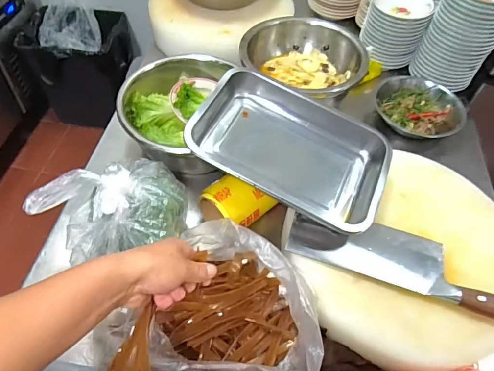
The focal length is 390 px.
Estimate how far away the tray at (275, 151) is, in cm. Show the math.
Opposite edges: (197, 109), (380, 200)
True size: about 34.2 cm
Size in the image = sqrt((380 - 197)^2 + (200 - 109)^2) = 204 px
Distance = focal length * true size / size in the image = 390 * 34.2 / 204 = 65.4 cm
